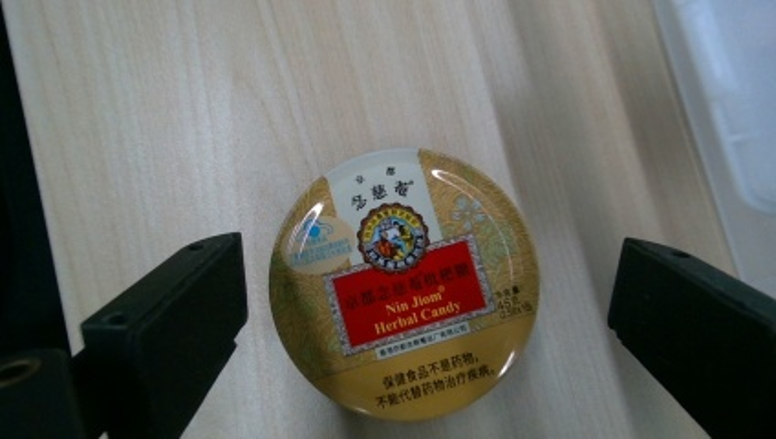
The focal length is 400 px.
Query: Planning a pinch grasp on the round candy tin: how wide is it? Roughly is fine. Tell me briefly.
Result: 7 cm, roughly.
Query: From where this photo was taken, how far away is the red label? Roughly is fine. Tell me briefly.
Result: Roughly 10 cm.
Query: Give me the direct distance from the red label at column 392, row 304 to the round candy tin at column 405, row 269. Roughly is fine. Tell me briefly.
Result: My estimate is 1 cm.
